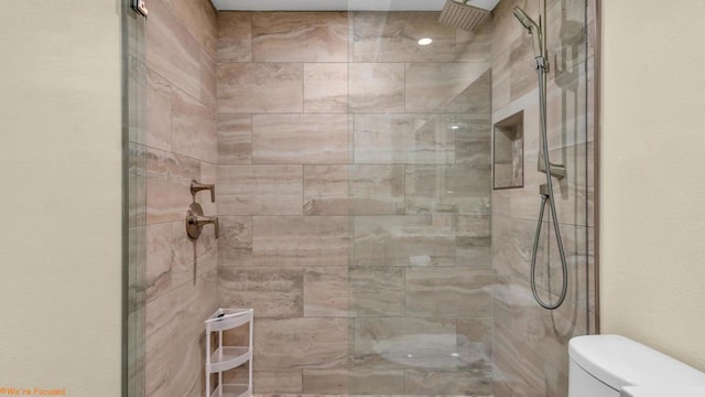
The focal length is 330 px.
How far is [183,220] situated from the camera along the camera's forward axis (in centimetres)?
150

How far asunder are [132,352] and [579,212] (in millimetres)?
1526

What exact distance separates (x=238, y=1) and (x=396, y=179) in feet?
4.69

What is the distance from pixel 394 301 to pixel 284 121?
47.4 inches

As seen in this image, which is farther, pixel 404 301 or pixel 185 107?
pixel 185 107

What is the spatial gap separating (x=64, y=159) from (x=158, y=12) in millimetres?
790

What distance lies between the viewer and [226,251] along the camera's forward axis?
75.4 inches

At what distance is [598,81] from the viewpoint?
3.47ft

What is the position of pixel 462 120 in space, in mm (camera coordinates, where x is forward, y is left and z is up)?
(1154, -387, 274)

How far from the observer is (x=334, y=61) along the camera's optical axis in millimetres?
1858

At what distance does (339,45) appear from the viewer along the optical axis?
1.85 m

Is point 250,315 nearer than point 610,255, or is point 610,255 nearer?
point 610,255

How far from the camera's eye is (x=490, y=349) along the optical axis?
118 cm

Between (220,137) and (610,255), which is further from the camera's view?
(220,137)

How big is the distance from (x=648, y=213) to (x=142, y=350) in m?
1.58

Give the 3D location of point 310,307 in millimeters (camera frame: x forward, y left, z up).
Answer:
(1896, 246, -629)

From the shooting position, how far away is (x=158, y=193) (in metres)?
1.28

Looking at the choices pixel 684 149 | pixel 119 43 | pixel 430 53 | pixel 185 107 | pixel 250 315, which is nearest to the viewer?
pixel 684 149

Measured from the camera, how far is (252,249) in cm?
192

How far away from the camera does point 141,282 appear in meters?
1.07

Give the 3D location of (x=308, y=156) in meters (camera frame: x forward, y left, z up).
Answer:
(1.90, 0.25, 0.25)

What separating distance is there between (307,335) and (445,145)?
1354 millimetres

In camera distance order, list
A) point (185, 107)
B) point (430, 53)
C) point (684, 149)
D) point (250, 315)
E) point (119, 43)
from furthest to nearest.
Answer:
point (250, 315) > point (185, 107) > point (430, 53) > point (119, 43) > point (684, 149)
